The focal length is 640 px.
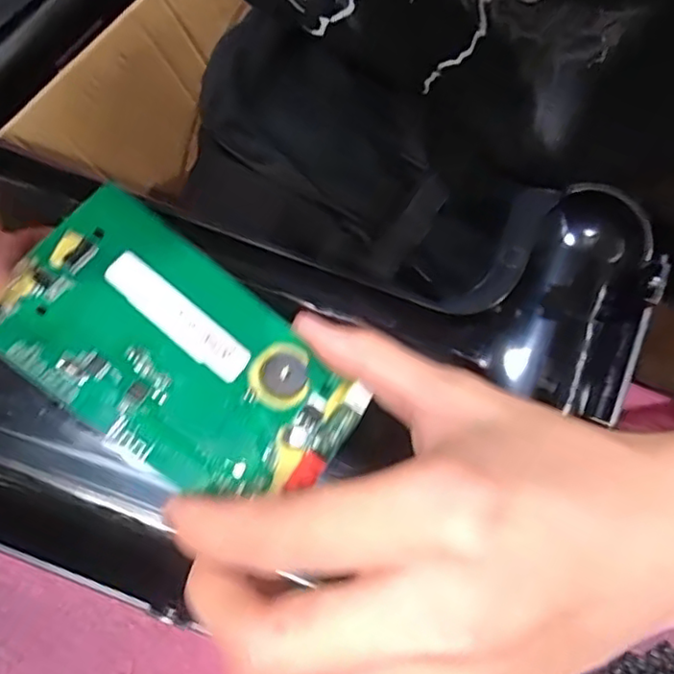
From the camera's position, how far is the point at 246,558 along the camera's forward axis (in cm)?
15.5

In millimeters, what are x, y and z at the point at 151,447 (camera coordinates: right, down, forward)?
(-53, 32, 182)

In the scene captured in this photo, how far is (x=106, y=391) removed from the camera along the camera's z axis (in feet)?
0.595

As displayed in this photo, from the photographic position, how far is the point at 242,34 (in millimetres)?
462

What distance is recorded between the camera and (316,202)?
463 mm

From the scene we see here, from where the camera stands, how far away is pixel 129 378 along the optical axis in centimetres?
18.4

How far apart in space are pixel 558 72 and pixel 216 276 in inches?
9.36

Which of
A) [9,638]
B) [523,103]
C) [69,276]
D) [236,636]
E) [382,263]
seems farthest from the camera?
[382,263]

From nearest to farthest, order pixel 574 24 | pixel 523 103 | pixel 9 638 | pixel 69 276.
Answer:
pixel 69 276 → pixel 9 638 → pixel 574 24 → pixel 523 103

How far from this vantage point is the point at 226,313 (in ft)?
0.658

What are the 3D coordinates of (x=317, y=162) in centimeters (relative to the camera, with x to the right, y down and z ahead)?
(-1.4, -12.3, 45.2)

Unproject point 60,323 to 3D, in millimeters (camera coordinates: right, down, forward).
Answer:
(-79, -4, 182)

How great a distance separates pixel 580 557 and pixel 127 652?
0.639ft

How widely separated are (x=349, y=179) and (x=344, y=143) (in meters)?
0.024

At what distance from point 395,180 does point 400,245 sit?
0.044 meters

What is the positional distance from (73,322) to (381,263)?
0.299 meters

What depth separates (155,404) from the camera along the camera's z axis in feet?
0.607

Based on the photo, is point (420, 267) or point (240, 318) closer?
point (240, 318)

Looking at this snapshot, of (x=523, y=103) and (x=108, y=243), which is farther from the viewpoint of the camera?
(x=523, y=103)

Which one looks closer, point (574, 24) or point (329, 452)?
point (329, 452)

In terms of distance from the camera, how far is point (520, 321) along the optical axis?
26.3cm

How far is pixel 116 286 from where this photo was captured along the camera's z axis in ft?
0.624

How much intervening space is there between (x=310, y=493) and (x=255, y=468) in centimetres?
3.9
